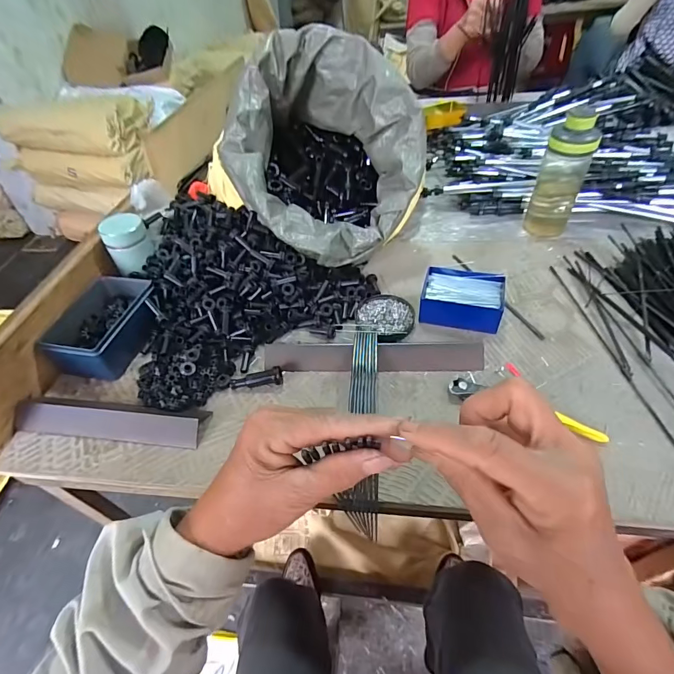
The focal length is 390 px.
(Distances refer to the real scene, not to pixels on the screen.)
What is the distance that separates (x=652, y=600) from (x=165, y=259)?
0.657 meters

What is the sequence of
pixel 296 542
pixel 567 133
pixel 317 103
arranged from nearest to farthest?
pixel 567 133
pixel 317 103
pixel 296 542

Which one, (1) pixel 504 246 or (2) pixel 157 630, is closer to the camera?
(2) pixel 157 630

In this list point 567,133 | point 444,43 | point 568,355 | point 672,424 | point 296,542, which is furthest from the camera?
point 444,43

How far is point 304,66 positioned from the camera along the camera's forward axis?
607mm

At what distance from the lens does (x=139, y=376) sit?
524 mm

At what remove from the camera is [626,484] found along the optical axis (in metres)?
0.389

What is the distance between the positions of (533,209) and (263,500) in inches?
27.52

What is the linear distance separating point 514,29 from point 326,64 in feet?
2.479

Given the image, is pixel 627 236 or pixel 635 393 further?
pixel 627 236

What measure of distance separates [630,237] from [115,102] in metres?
2.394

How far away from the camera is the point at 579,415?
44.4cm

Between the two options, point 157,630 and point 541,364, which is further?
point 541,364

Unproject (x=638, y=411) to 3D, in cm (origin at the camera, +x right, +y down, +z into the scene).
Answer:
(33.9, 8.4, 43.8)

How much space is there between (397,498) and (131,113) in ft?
8.268

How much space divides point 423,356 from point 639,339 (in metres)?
0.280

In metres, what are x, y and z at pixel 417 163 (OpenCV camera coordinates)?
(0.122, -0.262, 0.590)

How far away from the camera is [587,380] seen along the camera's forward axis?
0.475 m

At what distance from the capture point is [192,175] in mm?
903

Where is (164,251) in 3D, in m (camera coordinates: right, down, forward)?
(-0.277, -0.138, 0.629)

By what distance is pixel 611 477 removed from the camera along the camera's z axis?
39.9 cm

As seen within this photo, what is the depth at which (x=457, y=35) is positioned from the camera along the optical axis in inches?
44.55

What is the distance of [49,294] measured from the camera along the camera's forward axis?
1.742 feet
